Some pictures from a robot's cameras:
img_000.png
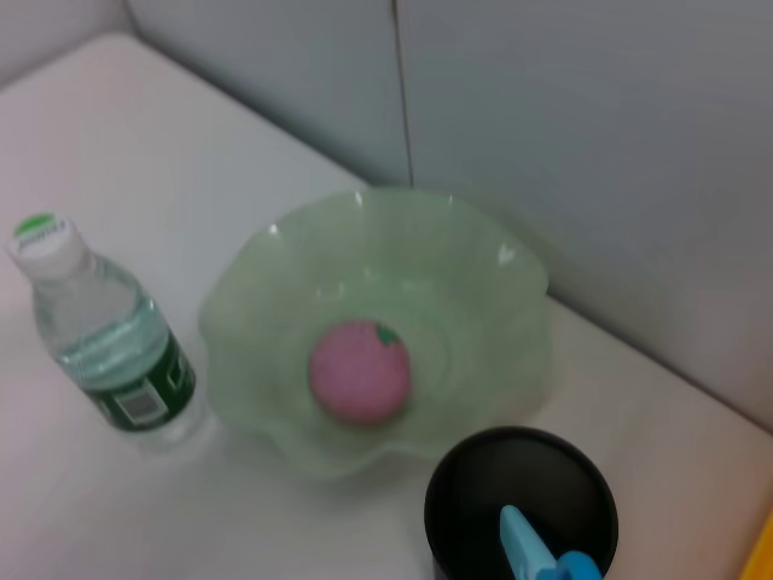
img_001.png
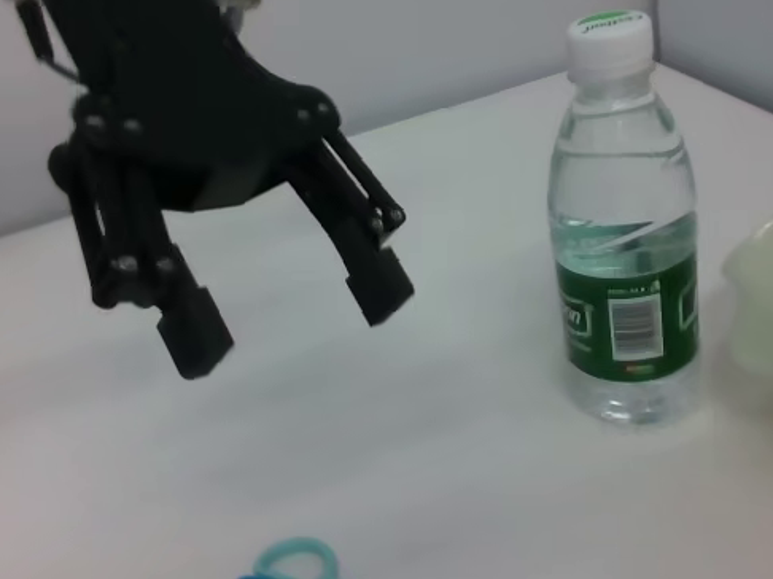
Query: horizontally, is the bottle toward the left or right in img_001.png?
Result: Right.
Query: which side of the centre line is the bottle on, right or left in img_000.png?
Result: Left.
